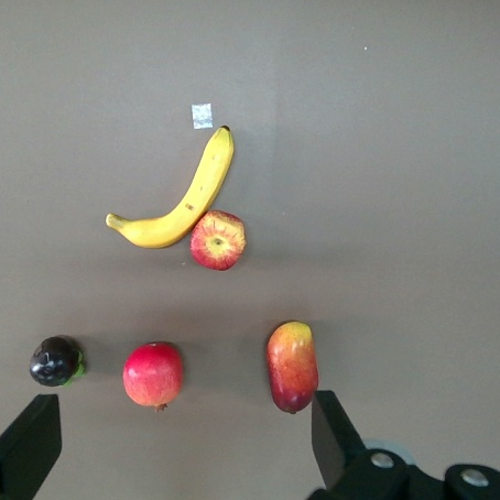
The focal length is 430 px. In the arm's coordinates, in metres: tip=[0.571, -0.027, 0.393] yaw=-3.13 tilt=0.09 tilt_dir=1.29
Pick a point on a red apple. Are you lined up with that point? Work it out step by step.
Red apple: pixel (218, 241)
Spot straight below the gripper: (214, 243)
Gap right in the image: about 0.004 m
Gap up in the image: about 0.002 m
Image right, in the arm's axes = (cos(yaw), sin(yaw)) = (cos(-3.13), sin(-3.13)) = (-1.000, -0.012)
Image up, in the arm's axes = (-sin(yaw), cos(yaw)) = (0.012, -1.000)
Move = gap right * image right + gap up * image up = 0.004 * (-1.000, -0.012) + 0.002 * (0.012, -1.000) = (-0.004, -0.002) m
New position = tip + move = (0.571, -0.027) + (-0.004, -0.002) = (0.567, -0.029) m
Distance to move = sqrt((-0.004)^2 + (-0.002)^2) = 0.004 m
Lined up (within 0.02 m)? 0.004 < 0.02, so yes
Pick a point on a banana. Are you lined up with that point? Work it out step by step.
Banana: pixel (158, 232)
Spot straight below the gripper: (214, 243)
Gap right in the image: about -0.071 m
Gap up in the image: about 0.009 m
Image right, in the arm's axes = (cos(yaw), sin(yaw)) = (cos(-3.13), sin(-3.13)) = (-1.000, -0.012)
Image up, in the arm's axes = (-sin(yaw), cos(yaw)) = (0.012, -1.000)
Move = gap right * image right + gap up * image up = -0.071 * (-1.000, -0.012) + 0.009 * (0.012, -1.000) = (0.071, -0.008) m
New position = tip + move = (0.571, -0.027) + (0.071, -0.008) = (0.642, -0.035) m
Distance to move = sqrt(0.071^2 + (-0.008)^2) = 0.071 m
Lined up (within 0.02 m)? 0.071 >= 0.02, so no
